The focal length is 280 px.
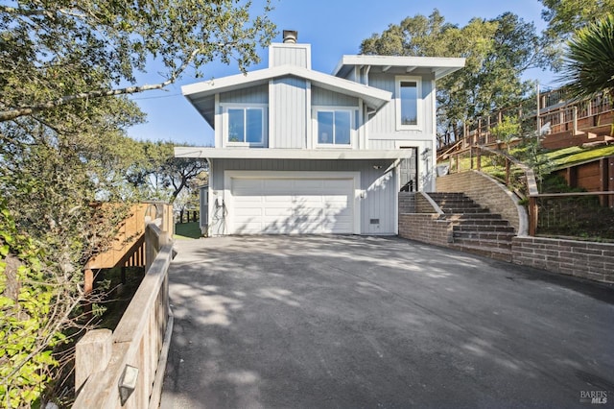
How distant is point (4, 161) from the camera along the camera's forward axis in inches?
187

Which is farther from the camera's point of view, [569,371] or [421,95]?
[421,95]

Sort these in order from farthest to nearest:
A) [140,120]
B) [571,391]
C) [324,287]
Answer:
[140,120], [324,287], [571,391]

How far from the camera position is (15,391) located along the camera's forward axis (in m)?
2.90

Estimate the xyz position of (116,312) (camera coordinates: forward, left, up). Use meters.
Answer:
(6.31, 4.35, -2.47)

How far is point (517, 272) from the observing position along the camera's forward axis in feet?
17.1

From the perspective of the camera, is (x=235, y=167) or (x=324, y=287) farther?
(x=235, y=167)

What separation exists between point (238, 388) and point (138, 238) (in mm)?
5071

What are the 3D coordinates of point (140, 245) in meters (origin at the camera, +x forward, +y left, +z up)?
(6.14, 3.70, -0.91)

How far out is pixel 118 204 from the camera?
5.69 metres

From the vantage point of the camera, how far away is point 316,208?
1030 centimetres

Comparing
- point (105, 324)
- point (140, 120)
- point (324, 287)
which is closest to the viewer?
point (324, 287)

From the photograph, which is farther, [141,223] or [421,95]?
[421,95]

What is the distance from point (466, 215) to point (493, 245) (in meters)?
1.62

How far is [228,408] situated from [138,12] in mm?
5618

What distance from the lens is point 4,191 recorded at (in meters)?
4.49

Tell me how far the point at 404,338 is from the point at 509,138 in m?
11.6

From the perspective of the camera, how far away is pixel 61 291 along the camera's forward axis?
392cm

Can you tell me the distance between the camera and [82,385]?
1073 mm

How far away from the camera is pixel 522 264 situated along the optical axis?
569 cm

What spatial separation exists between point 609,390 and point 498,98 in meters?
19.9

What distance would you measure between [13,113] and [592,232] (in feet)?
31.4

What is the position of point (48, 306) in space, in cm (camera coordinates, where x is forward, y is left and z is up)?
(362, 338, -134)
